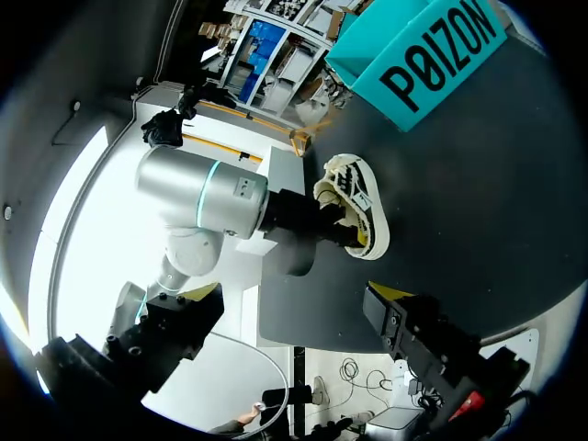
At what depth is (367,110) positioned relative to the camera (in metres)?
0.447

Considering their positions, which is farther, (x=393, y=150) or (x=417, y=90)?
(x=393, y=150)

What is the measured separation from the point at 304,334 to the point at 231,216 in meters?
0.393

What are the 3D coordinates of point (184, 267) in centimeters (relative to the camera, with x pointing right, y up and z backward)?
(-16.4, -7.2, -24.6)

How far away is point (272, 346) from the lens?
110.9 centimetres

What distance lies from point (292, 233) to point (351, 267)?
0.608 ft

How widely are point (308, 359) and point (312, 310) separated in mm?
1500

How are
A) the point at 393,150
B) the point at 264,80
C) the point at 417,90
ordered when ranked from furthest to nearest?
the point at 264,80 → the point at 393,150 → the point at 417,90

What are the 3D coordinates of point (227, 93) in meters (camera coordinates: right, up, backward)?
(-0.799, 1.479, -1.826)

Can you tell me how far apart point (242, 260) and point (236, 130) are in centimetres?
148.1

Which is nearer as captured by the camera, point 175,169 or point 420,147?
point 175,169

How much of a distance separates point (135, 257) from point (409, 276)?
1810 mm

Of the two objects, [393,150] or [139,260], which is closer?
[393,150]

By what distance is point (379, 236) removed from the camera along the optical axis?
308 mm

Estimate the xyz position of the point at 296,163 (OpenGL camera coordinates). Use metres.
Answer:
(0.004, 0.216, -0.727)

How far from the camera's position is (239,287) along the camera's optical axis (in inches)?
62.39

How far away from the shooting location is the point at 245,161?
6.601ft

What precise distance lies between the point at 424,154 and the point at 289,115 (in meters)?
2.536

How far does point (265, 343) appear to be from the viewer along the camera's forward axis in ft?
3.582

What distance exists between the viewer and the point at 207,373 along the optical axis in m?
1.106

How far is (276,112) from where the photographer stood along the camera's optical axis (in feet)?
7.457

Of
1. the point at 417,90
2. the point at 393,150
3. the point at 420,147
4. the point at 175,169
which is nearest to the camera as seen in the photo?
the point at 175,169

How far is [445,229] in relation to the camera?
21.8 centimetres
